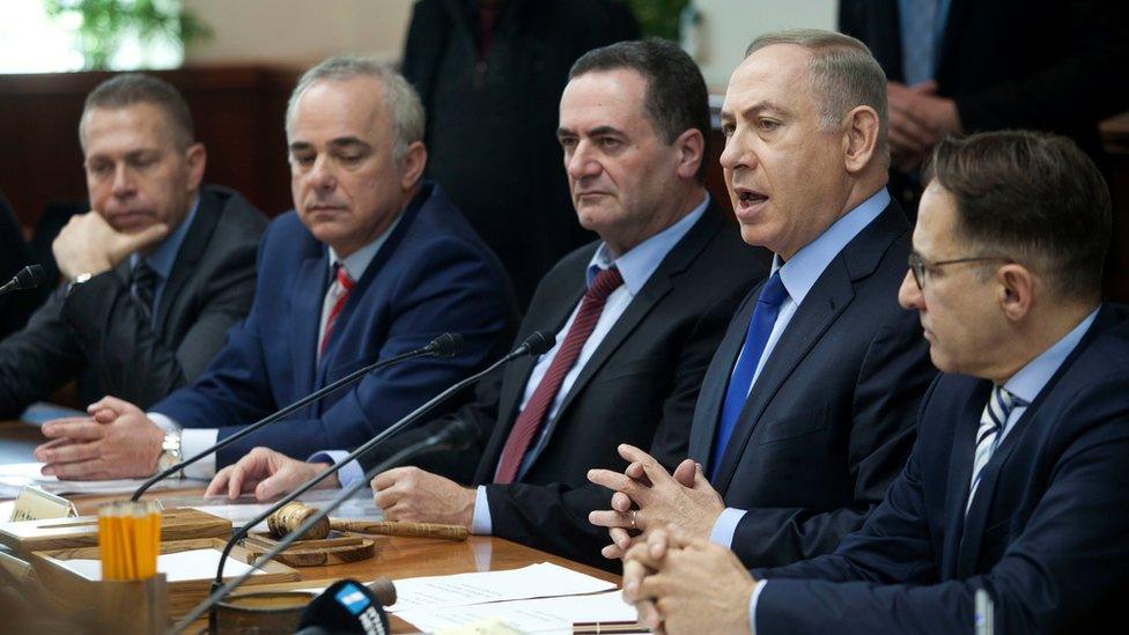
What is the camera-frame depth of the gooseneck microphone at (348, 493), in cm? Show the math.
Edges: (170, 629), (467, 427)
Real span across the line of sight ≈ 45.4 cm
Span in the image = √((467 - 170)² + (629 - 427)²) = 359 px
Focal length ≈ 3230 px
Distance from the camera = focal length · real span / span in the image = 3230 · 45.4 / 359 = 408.5 cm
